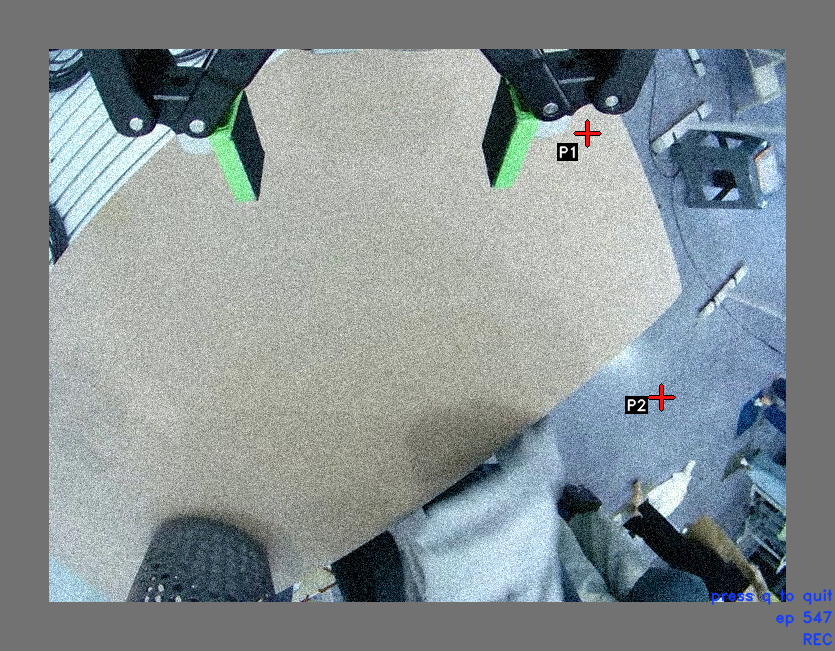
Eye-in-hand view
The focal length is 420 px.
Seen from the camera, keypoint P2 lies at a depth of 1.92 metres.
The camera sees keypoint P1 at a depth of 0.48 metres.
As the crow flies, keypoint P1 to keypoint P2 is 1.91 metres.
